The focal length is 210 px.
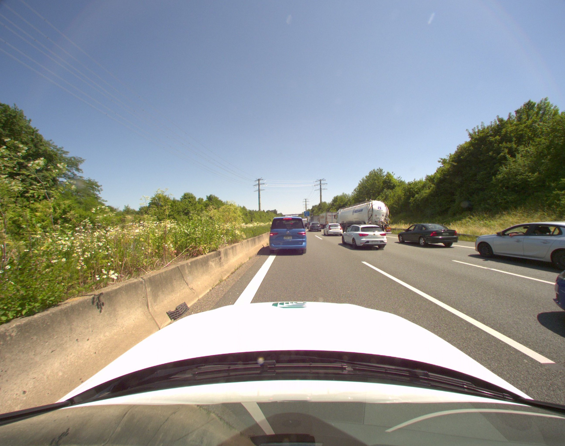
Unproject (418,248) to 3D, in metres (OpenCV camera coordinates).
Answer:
(7.54, 1.50, 12.08)

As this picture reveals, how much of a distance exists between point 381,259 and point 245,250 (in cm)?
568

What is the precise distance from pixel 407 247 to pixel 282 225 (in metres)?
7.56

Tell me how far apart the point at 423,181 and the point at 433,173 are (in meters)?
2.23

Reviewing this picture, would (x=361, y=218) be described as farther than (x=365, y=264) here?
Yes

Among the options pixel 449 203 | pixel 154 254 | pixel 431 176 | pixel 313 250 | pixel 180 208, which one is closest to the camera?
pixel 154 254

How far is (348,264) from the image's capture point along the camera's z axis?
7.58m

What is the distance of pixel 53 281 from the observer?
203cm

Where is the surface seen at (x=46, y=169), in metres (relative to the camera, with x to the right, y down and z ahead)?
(-2.73, -0.59, 2.40)

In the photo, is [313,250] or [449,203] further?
[449,203]

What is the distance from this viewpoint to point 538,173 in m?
18.8

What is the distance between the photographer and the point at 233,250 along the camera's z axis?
7451 mm

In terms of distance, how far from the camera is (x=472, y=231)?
709 inches

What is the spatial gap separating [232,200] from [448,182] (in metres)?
31.4

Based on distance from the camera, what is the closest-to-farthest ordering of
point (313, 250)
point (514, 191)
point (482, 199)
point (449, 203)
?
point (313, 250), point (514, 191), point (482, 199), point (449, 203)

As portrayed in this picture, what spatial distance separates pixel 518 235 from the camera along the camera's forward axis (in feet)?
24.7

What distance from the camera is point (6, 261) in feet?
7.36

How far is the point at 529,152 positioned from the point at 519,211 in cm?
765

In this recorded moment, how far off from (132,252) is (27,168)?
197 centimetres

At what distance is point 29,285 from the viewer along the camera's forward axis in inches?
75.1

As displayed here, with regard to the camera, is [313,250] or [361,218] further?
[361,218]

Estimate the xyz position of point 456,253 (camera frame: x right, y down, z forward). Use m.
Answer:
(7.84, 1.46, 9.77)

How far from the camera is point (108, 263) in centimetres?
293
